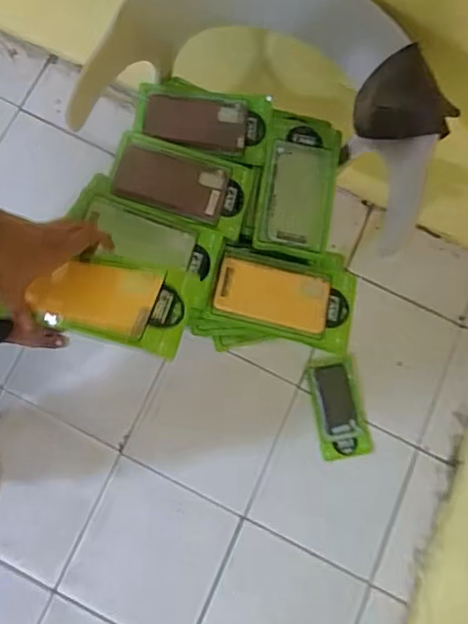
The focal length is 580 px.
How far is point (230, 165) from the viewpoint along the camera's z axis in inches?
34.14

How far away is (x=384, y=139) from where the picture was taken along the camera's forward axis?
0.797 meters

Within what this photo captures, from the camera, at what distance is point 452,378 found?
143.7 centimetres

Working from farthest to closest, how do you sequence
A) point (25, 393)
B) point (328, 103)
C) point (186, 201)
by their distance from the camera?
point (25, 393), point (328, 103), point (186, 201)

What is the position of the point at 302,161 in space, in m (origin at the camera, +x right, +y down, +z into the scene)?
(0.104, -0.239, 0.880)

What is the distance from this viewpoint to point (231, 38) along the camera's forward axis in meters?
0.929

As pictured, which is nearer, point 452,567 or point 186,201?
point 186,201

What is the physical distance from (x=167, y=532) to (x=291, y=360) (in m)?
0.449

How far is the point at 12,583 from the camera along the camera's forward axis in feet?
4.348

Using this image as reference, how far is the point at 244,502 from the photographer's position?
4.438 ft

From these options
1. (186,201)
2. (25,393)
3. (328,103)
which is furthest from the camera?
(25,393)

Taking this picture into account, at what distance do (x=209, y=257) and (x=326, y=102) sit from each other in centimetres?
43.5

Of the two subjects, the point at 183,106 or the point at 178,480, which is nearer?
the point at 183,106

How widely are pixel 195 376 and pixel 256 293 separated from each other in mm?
523

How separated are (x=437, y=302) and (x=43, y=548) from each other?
1.040 meters

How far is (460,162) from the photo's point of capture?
1.080 meters

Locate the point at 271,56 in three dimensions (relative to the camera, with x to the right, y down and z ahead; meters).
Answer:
(0.067, -0.456, 0.962)

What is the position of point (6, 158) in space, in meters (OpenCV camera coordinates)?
(-0.558, -0.377, 1.321)

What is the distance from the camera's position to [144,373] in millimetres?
1332

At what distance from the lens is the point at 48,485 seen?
132.5 centimetres

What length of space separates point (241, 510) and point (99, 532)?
0.306m

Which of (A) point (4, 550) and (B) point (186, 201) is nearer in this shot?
(B) point (186, 201)

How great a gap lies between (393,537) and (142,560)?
0.539m
